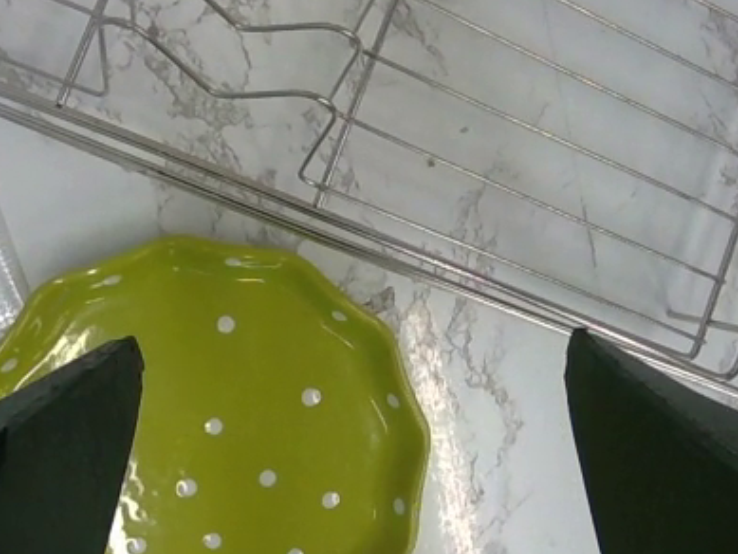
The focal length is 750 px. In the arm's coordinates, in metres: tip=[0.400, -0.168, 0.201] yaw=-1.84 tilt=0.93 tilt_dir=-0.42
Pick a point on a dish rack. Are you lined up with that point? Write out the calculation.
Dish rack: at (560, 84)
Where the gripper would land if lowered vertically: (276, 319)
Offset right in the image ≈ 0.137 m
Offset up in the image ≈ 0.110 m
Image right, in the arm's axes = (cos(yaw), sin(yaw)) = (cos(-1.84), sin(-1.84)) = (-0.266, -0.964)
Image up, in the arm's axes = (-sin(yaw), cos(yaw)) = (0.964, -0.266)
Move = offset right * image right + offset up * image up = 0.137 * (-0.266, -0.964) + 0.110 * (0.964, -0.266) = (0.070, -0.161) m
Target = tip + move = (0.400, -0.168) + (0.070, -0.161) = (0.470, -0.329) m
Distance to move = sqrt(0.070^2 + (-0.161)^2) = 0.176 m
Lined up (within 0.02 m)? 0.176 >= 0.02, so no
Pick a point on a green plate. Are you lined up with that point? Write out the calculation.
Green plate: at (268, 501)
Where the gripper would land if lowered vertically: (276, 319)
Offset right in the image ≈ -0.004 m
Offset up in the image ≈ -0.080 m
Image right, in the arm's axes = (cos(yaw), sin(yaw)) = (cos(-1.84), sin(-1.84)) = (-0.266, -0.964)
Image up, in the arm's axes = (-sin(yaw), cos(yaw)) = (0.964, -0.266)
Move = offset right * image right + offset up * image up = -0.004 * (-0.266, -0.964) + (-0.080) * (0.964, -0.266) = (-0.076, 0.025) m
Target = tip + move = (0.400, -0.168) + (-0.076, 0.025) = (0.324, -0.143) m
Distance to move = sqrt((-0.076)^2 + 0.025^2) = 0.080 m
Lined up (within 0.02 m)? 0.080 >= 0.02, so no
